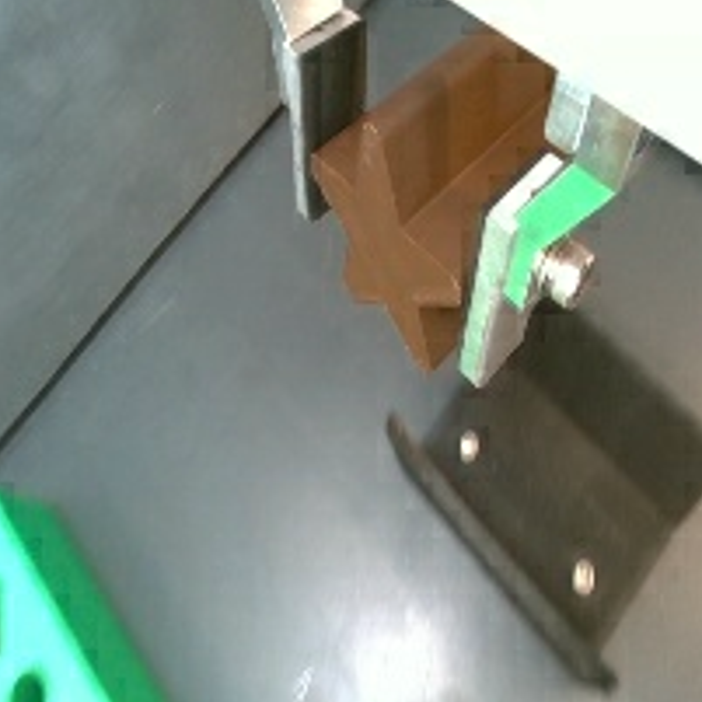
(1) I'd like to know the distance between point 260,647 and point 630,96. (Unit: cm)
Solution: 28.8 cm
(2) What distance is there between point 190,434 and point 57,288, in cm?
Solution: 11.8 cm
(3) Between point 50,591 and point 640,434, how far is it, in cm?
Solution: 31.2 cm
(4) Quick one: depth of point 260,647, in cm?
Solution: 30.1 cm
